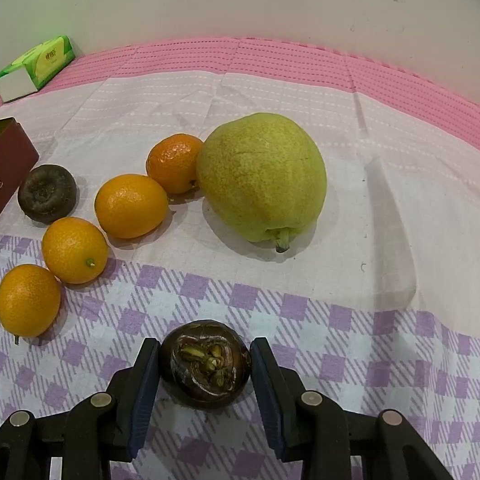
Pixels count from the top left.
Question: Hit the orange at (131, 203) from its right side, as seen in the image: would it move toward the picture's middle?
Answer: no

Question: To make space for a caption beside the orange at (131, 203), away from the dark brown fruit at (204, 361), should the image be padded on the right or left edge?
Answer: left

